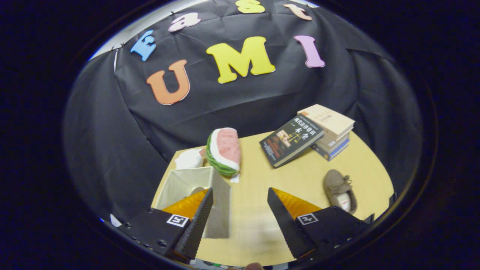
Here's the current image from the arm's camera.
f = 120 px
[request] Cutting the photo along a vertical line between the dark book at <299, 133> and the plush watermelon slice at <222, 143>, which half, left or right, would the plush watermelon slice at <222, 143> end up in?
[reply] left
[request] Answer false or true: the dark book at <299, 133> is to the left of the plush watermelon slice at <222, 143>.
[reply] false
